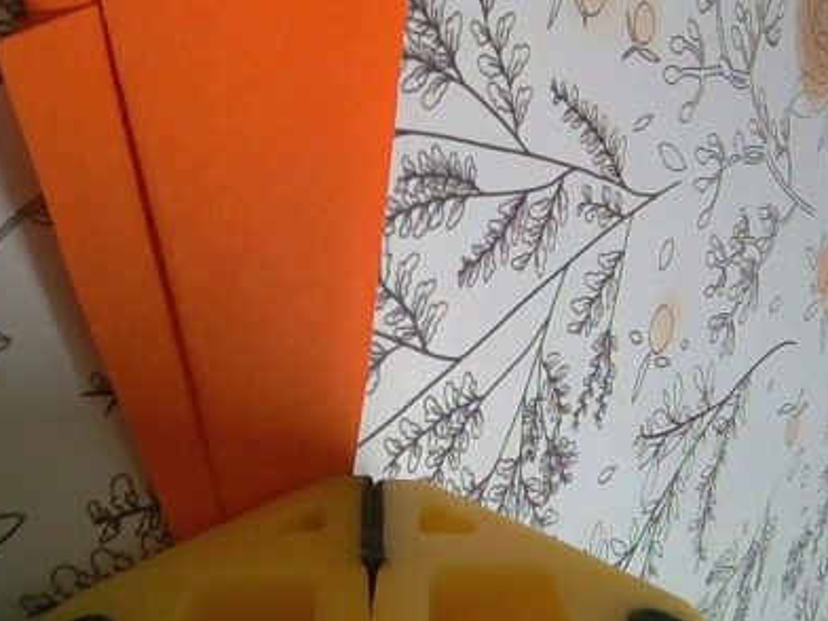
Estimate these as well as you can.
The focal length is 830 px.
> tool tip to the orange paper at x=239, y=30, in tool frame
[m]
0.012 metres to the left, 0.055 metres up and 0.002 metres forward
